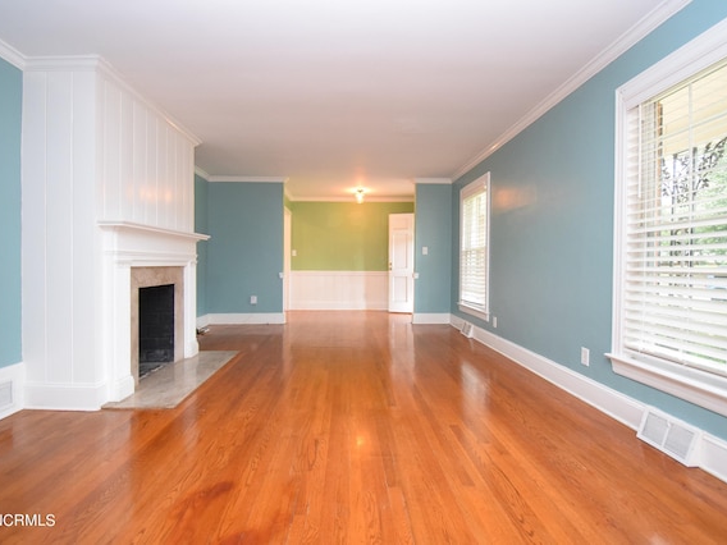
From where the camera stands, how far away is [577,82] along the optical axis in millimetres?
2995

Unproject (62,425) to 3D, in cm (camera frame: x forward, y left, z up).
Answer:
(237, 183, -93)

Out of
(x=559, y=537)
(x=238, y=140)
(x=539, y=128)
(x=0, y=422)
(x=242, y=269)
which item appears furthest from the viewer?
(x=242, y=269)

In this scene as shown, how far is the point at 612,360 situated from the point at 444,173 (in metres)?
4.18

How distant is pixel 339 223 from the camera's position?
335 inches

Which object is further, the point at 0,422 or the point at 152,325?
the point at 152,325

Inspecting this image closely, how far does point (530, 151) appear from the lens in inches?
150

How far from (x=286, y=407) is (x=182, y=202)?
245 cm

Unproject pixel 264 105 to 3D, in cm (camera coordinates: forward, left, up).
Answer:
(346, 87, 145)

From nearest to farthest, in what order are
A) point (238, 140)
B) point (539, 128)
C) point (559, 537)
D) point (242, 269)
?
point (559, 537), point (539, 128), point (238, 140), point (242, 269)

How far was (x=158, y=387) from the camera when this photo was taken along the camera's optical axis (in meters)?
3.10

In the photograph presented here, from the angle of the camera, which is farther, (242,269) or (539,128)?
(242,269)

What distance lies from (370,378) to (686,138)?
265 cm

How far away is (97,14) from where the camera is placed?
2.19 meters

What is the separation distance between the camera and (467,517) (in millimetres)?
1551

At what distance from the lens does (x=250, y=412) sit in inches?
103

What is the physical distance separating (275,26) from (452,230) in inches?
187

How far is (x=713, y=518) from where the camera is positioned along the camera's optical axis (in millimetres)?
1568

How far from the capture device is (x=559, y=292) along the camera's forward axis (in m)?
3.27

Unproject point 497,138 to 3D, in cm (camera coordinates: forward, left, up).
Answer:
(448, -147, 148)

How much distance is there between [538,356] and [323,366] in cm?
195

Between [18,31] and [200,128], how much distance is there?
5.81 feet

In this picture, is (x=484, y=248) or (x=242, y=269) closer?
(x=484, y=248)
